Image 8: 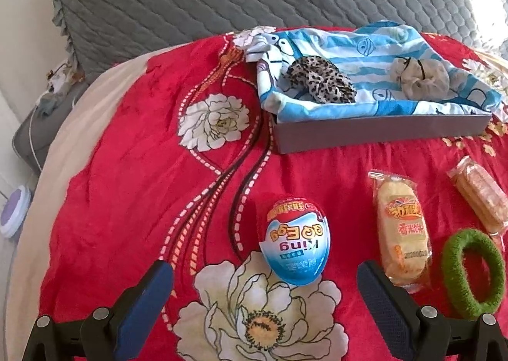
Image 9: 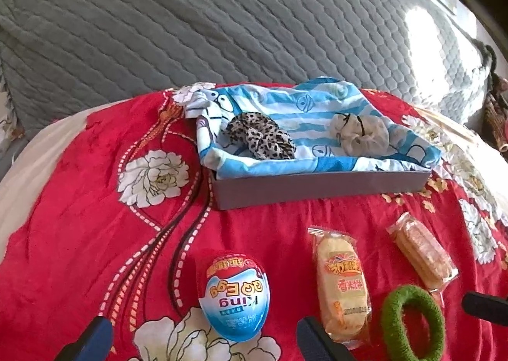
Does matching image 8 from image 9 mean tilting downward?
Yes
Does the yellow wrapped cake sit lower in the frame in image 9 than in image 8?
Yes
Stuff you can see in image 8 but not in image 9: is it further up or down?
Down
